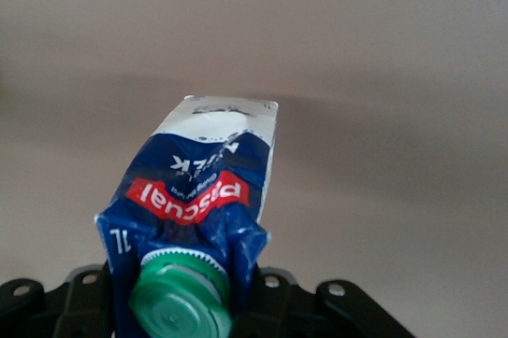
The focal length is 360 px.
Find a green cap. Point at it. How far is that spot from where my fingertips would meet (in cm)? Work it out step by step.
Where the fingertips would meet: at (187, 251), depth ≈ 16.4 cm
Green cap: at (181, 295), depth ≈ 10.7 cm
Ahead = object depth - fingertip depth = 10.7 - 16.4 = -5.7 cm
Right of the fingertips ≈ 0.2 cm
Down from the fingertips ≈ -0.7 cm
Total distance = √(ahead² + right² + down²) = √((-5.7)² + 0.2² + (-0.7)²) = 5.7 cm
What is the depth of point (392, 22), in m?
0.402
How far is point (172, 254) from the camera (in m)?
0.114
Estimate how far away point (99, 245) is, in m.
0.561
